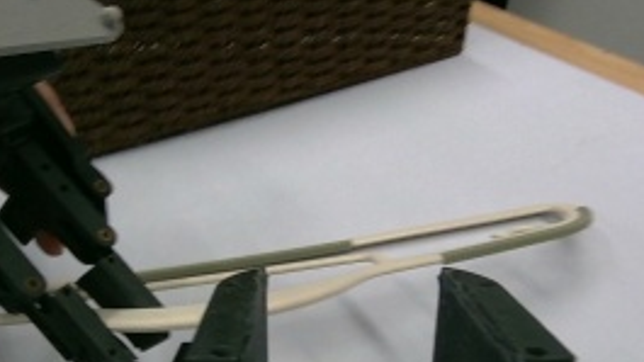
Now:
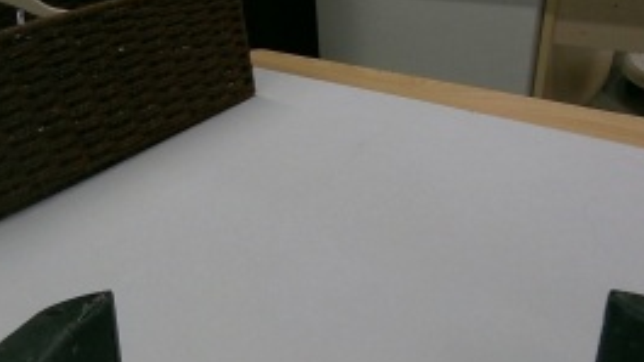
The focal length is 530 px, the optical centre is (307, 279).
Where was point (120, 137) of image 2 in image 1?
[315, 73]
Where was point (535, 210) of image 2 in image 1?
out of view
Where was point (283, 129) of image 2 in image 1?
[489, 103]
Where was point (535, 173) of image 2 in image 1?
out of view
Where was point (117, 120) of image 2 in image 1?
[318, 55]
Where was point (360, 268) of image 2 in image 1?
[569, 298]
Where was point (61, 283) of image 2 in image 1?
[238, 222]
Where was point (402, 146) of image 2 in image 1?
[632, 157]
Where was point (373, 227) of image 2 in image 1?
[587, 250]
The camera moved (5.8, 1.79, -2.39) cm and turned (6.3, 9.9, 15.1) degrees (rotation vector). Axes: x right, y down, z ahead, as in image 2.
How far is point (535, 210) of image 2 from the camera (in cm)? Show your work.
In image 1: out of view, so can't triangulate
Estimated depth ≈ 33.8 cm
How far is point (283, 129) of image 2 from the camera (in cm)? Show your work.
In image 1: (489, 103)
Lens distortion: small
With the camera's turn undone = (489, 103) rotated by (-6.3, -9.9, -15.1) degrees = (348, 143)
Parallax in x = 348 - 283 = 65 px
Pixels from centre = 348 - 307 = 41 px
Depth = (focal length · move right - pixels from centre · move ahead) / parallax = (530 · 5.8 - 41 · (-2.39)) / 65 = (3074 - (-97.99)) / 65 = 3171.99 / 65 = 48.8 cm
